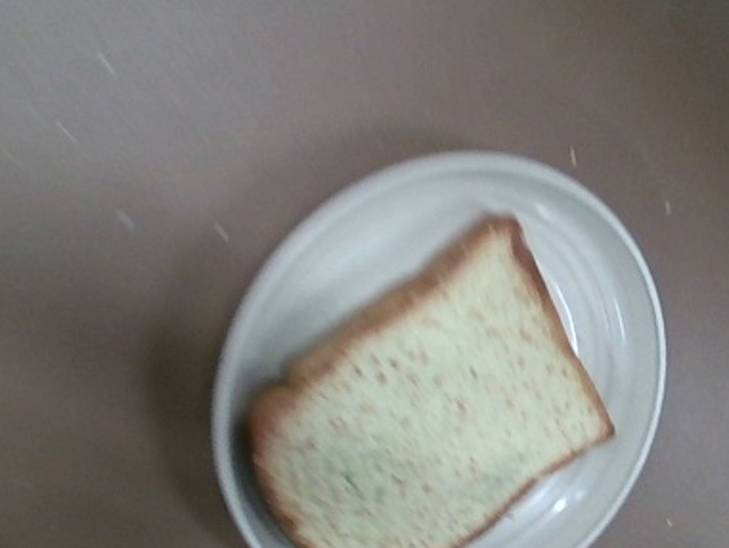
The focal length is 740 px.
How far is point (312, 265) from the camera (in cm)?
27.8
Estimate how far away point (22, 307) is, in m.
0.257
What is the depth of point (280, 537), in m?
0.289
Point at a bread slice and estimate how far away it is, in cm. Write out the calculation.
Location: (397, 441)
Edge pixels: (281, 527), (558, 318)
Size in the image = √((558 − 281)² + (527 − 318)²) = 347 px
True size ≈ 13.9 cm
Depth = focal length × true size ÷ size in the image = 740 × 13.9 ÷ 347 = 29.6 cm
